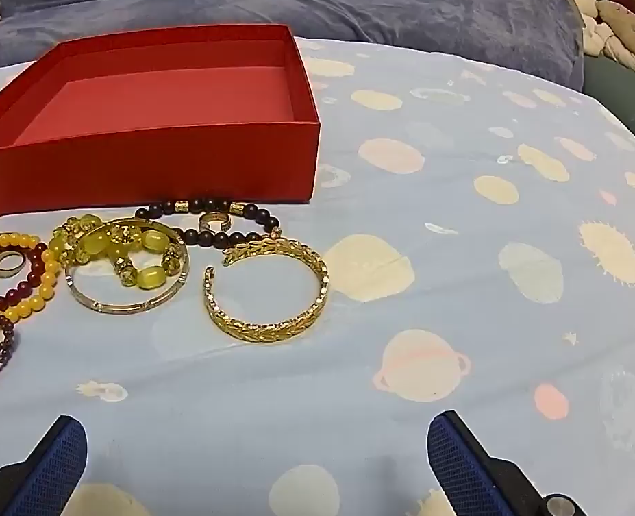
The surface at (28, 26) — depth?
The range from the camera to the surface at (28, 26) is 0.804 meters.
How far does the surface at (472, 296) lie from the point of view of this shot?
The scene depth at the surface at (472, 296) is 0.206 meters.
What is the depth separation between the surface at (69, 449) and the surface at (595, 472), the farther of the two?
From the viewpoint, the surface at (595, 472) is farther than the surface at (69, 449) by approximately 0.055 meters.
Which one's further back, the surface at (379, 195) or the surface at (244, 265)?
Measured from the camera, the farther of the surface at (379, 195) and the surface at (244, 265) is the surface at (379, 195).
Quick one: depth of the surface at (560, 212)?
In camera coordinates, the surface at (560, 212) has a depth of 0.278 meters.
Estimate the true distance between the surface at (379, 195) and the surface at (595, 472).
Going straight from the surface at (379, 195) to the surface at (595, 472) covers 0.195 meters.
